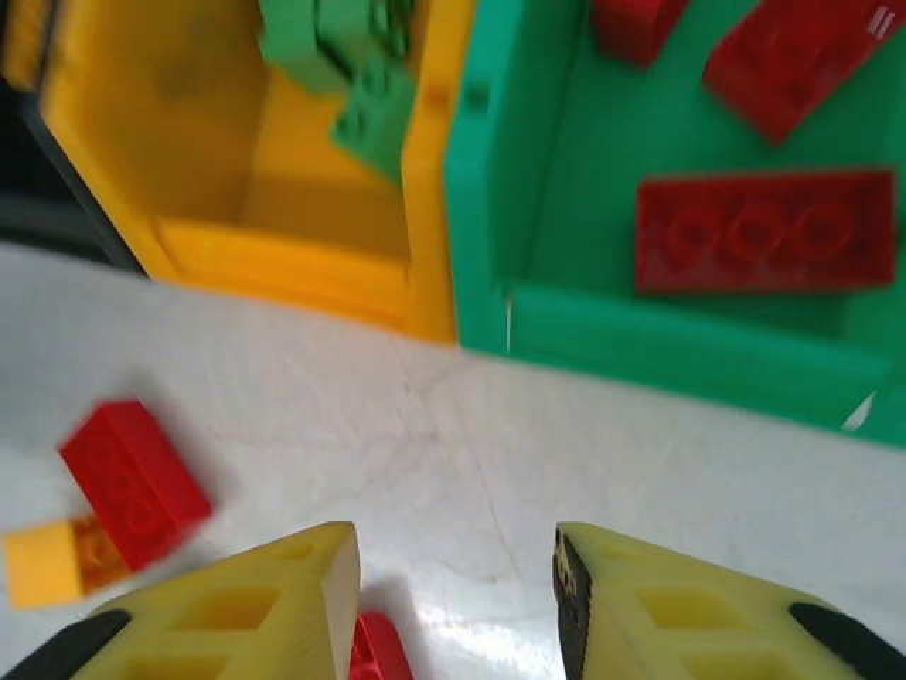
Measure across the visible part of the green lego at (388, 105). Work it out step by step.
Real size ≈ 3.2 cm
Edge pixels: (364, 161), (405, 69)
Size in pixels = √((405 - 364)² + (161 - 69)²) = 101 px
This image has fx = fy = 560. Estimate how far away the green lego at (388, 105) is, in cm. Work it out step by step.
Depth = focal length × real size / size in pixels = 560 × 3.2 / 101 = 17.7 cm
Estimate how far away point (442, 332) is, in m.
0.17
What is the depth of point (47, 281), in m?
0.27
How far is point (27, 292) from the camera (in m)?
0.27
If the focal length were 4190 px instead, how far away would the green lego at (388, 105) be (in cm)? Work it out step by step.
Depth = focal length × real size / size in pixels = 4190 × 3.2 / 101 = 132.8 cm
